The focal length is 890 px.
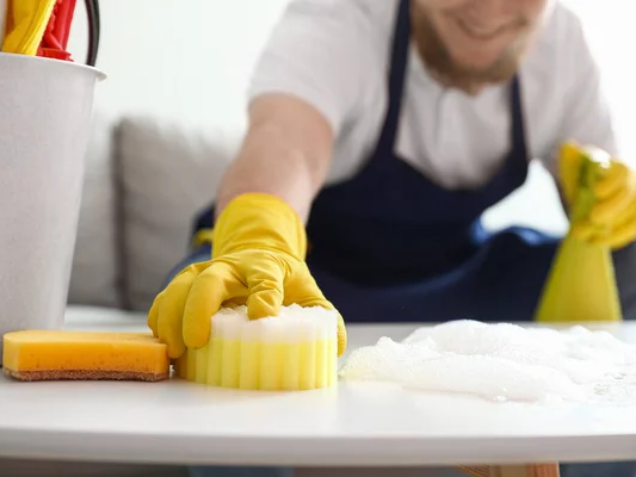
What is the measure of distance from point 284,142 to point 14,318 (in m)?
0.61

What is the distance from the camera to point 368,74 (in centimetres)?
148

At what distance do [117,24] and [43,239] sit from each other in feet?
5.92

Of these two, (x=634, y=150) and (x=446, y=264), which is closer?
(x=446, y=264)

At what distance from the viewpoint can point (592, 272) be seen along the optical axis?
1.29 metres

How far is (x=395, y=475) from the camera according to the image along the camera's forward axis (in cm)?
126

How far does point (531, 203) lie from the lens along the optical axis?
2.58 m

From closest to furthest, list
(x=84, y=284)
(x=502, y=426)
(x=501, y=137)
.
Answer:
(x=502, y=426) → (x=501, y=137) → (x=84, y=284)

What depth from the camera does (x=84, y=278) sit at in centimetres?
193

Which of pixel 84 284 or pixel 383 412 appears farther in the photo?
pixel 84 284

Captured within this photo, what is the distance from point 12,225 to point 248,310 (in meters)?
0.19

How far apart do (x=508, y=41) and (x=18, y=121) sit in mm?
1058

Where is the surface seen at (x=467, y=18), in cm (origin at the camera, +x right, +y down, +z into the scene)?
(24, -36, 145)

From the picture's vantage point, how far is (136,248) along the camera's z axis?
2020mm

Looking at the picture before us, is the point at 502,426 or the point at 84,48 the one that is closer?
the point at 502,426

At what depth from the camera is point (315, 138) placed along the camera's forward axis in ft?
4.15

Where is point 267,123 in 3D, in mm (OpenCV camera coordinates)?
(-69, -158, 1217)

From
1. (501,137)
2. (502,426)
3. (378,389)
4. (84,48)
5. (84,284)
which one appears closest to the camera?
(502,426)

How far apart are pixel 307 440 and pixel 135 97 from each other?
6.72 ft

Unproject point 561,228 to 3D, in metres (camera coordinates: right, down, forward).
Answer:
(0.72, -0.03, 2.62)

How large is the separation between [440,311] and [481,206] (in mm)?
228

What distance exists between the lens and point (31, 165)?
0.63 meters

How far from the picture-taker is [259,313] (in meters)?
0.56
